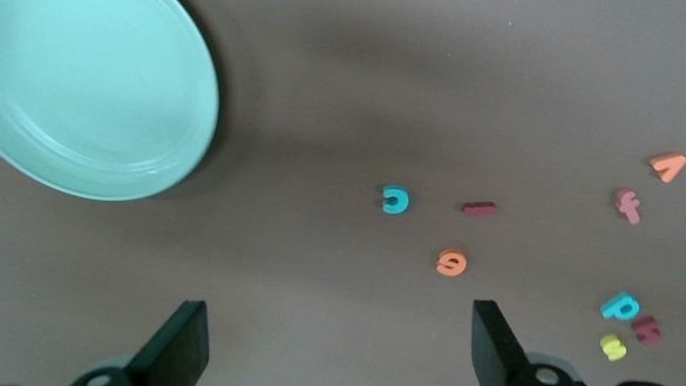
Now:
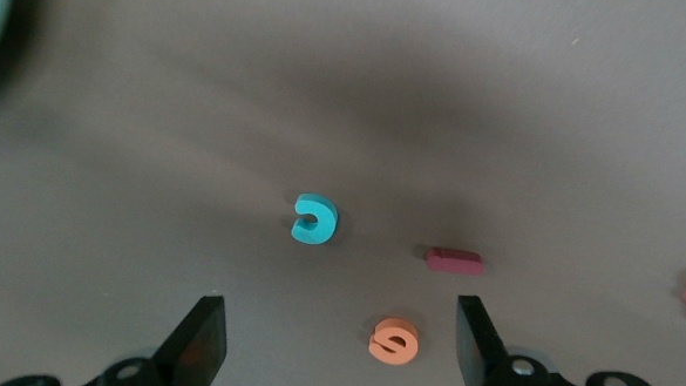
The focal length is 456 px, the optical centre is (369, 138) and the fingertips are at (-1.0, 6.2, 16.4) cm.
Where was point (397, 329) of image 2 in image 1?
[452, 253]
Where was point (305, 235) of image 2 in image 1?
[391, 209]
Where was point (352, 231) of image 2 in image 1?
[418, 201]
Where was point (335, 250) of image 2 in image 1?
[410, 214]
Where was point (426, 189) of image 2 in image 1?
[456, 169]
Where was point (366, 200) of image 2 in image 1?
[423, 182]
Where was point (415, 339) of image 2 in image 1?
[464, 258]
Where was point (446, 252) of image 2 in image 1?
[473, 204]
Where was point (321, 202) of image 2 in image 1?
[398, 188]
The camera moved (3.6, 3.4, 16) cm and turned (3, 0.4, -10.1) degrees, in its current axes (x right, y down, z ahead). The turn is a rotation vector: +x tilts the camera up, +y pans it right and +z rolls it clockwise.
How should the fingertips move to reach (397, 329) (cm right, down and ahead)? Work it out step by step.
In image 1: (452, 253)
Lens distortion: small
With the camera's turn undone = (452, 253) rotated by (-3, -0.4, 10.1) degrees = (426, 291)
Disparity in y = 291 − 329 = -38 px
Pixels from centre = 291 − 138 = 153 px
Depth = (focal length × move down − pixels from centre × move ahead) ÷ disparity = (456 × 3.4 − 153 × 16) ÷ (-38) = (1550.4 − 2448) ÷ (-38) = -897.6 ÷ (-38) = 23.6 cm
Right of the camera = (x − centre x) × depth ÷ focal length = (397 − 369) × 23.6 ÷ 456 = 1.4 cm
Down from the camera = (y − centre y) × depth ÷ focal length = (329 − 138) × 23.6 ÷ 456 = 9.9 cm
Offset = (right, down, depth) − fingertips = (1.4, 9.9, 23.6) − (-1.0, 6.2, 16.4) = (2.4, 3.7, 7.2) cm
Between the fingers? no
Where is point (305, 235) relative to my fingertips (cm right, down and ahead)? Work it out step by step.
In image 1: (391, 209)
Lens distortion: small
With the camera's turn undone = (391, 209) rotated by (-3, -0.4, 10.1) degrees = (373, 236)
Disparity in x = 373 − 305 = 68 px
Pixels from centre = 373 − 369 = 4 px
Depth = (focal length × move right − pixels from centre × move ahead) ÷ disparity = (456 × 3.6 − 4 × 16) ÷ 68 = (1641.6 − 64) ÷ 68 = 1577.6 ÷ 68 = 23.2 cm
Right of the camera = (x − centre x) × depth ÷ focal length = (305 − 369) × 23.2 ÷ 456 = -3.3 cm
Down from the camera = (y − centre y) × depth ÷ focal length = (235 − 138) × 23.2 ÷ 456 = 4.9 cm
Offset = (right, down, depth) − fingertips = (-3.3, 4.9, 23.2) − (-1.0, 6.2, 16.4) = (-2.3, -1.3, 6.8) cm
Between the fingers? no
